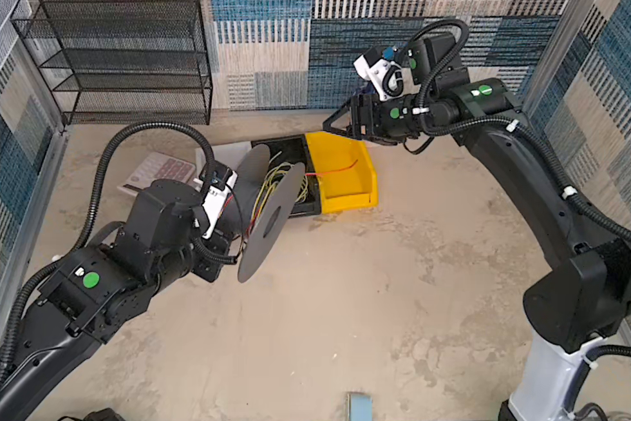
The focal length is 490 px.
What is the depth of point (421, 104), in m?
0.630
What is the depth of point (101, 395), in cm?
81.5
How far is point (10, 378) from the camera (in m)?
0.414
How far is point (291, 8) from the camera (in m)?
1.067
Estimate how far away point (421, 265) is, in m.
0.969
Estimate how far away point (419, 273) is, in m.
0.957
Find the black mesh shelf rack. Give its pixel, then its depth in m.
(116, 45), 1.122 m
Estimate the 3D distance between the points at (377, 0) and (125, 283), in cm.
83.6
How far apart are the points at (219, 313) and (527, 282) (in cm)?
59.2
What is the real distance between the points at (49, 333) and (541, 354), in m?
0.543
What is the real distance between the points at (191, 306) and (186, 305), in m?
0.010
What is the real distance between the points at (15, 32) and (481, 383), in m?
1.019
